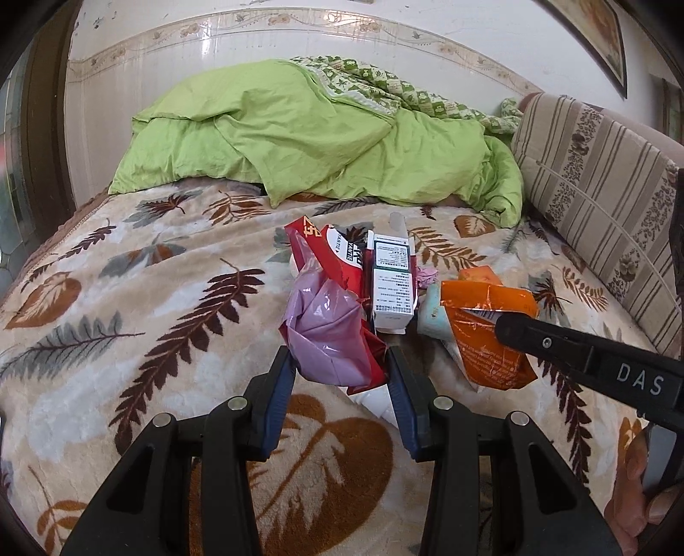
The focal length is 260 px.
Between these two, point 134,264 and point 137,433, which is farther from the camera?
point 134,264

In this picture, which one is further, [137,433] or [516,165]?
[516,165]

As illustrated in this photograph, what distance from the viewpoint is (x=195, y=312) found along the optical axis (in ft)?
0.730

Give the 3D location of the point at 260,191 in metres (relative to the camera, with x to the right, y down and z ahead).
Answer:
(-0.158, -0.185, 0.482)

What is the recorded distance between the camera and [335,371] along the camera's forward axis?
3.85 inches

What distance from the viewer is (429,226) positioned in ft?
1.538

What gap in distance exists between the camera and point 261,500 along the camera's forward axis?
0.109 m

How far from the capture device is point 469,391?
7.57 inches

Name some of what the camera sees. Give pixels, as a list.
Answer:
- striped cushion (599,192)

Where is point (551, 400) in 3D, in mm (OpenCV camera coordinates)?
(204, 111, 174)

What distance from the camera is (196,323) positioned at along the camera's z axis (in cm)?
21.2

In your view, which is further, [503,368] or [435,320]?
[435,320]

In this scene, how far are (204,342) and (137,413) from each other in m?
0.088

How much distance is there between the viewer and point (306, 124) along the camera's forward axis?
1.464 ft

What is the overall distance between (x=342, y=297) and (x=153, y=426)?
84mm

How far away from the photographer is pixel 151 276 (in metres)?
0.242

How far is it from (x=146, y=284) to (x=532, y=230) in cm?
85.1

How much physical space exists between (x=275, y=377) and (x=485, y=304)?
0.115m
